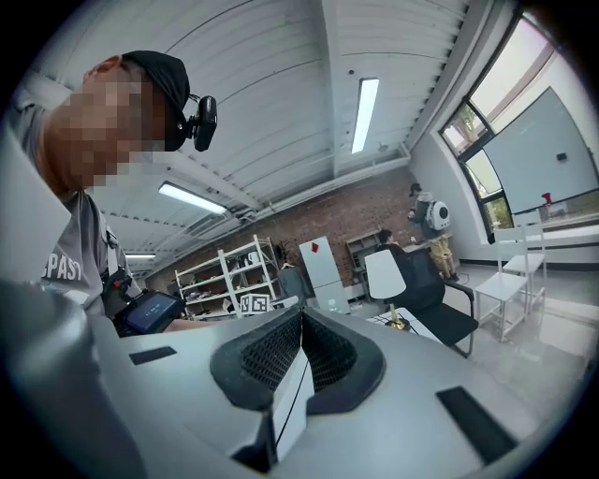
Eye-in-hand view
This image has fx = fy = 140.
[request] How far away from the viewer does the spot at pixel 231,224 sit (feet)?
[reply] ~10.8 ft
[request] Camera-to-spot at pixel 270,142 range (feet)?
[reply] ~5.7 ft
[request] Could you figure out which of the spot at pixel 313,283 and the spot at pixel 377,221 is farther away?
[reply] The spot at pixel 377,221
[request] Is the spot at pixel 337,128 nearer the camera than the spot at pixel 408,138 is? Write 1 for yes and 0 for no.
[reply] 1
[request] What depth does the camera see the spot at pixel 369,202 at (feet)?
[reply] ~9.8 ft
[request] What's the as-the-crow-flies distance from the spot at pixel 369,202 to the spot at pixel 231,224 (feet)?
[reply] ~10.9 ft
